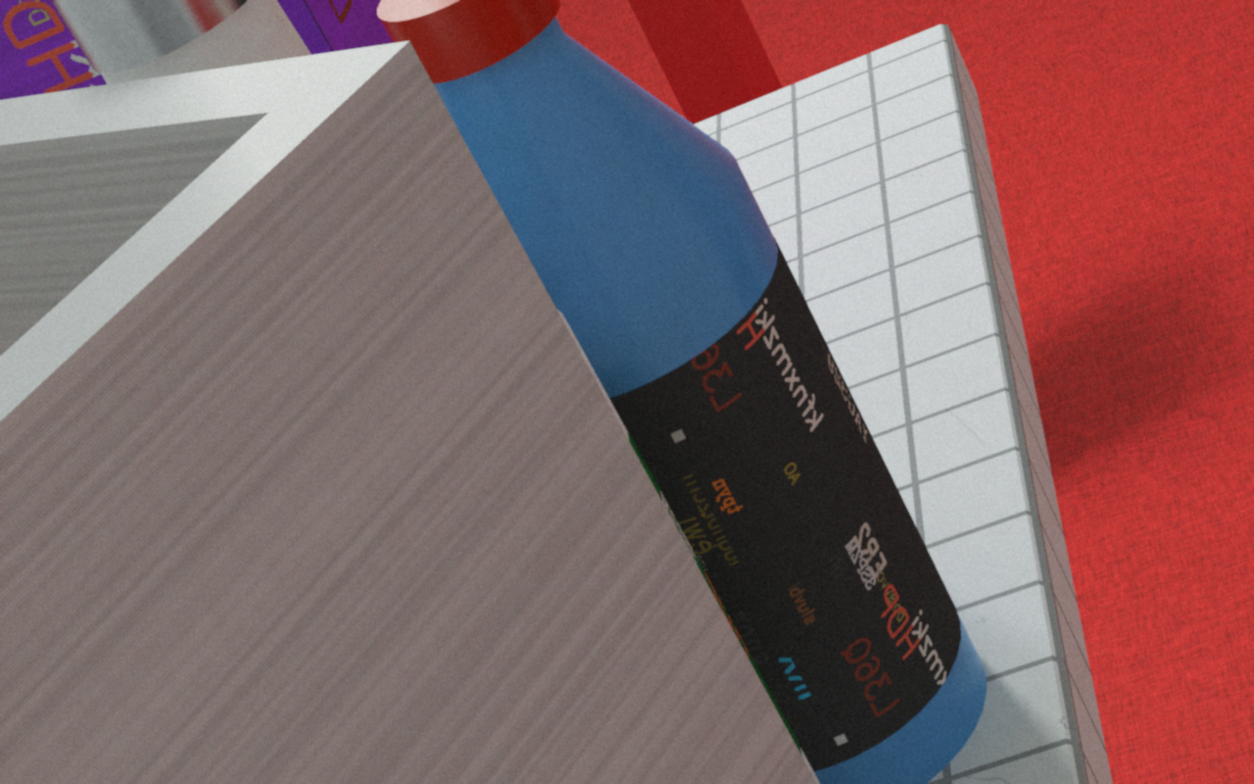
Along the viewing direction, how far away is the bottle at column 715, row 384? (in cm)
=> 44.1
Does point column 896, row 468 fall at a range of less than 100 cm from the camera?
=> Yes.
What distance is there between the bottle at column 715, row 384 and point column 1248, row 81? (in cm)
=> 200.1
